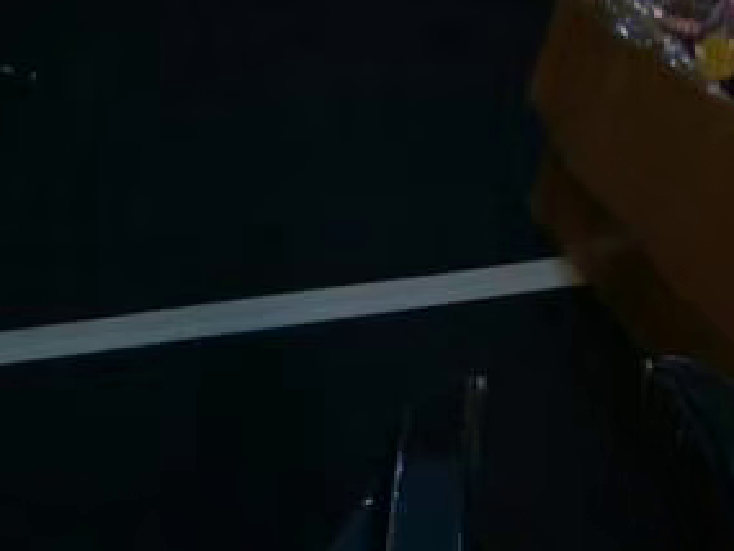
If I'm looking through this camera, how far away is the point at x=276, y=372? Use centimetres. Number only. 93.6
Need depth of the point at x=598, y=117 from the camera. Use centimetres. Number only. 83.6
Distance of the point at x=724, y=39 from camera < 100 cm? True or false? True.
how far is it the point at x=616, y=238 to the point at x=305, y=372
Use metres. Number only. 0.300
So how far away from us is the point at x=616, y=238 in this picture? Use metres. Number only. 0.924
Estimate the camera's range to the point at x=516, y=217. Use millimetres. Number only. 1056
